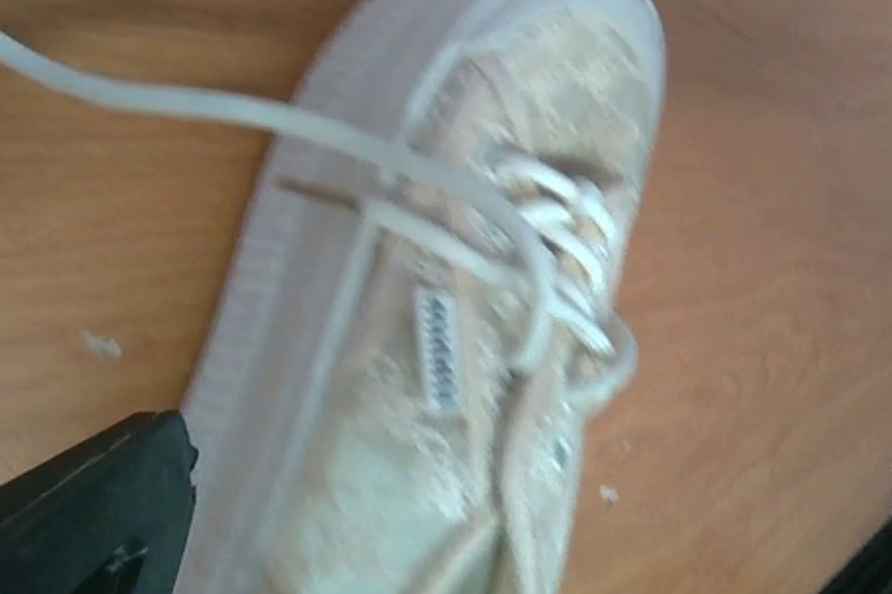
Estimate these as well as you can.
Operator: Could you estimate how far the shoe is from the fingertips of the gripper, in m?
Robot: Around 0.065 m to the shoe.
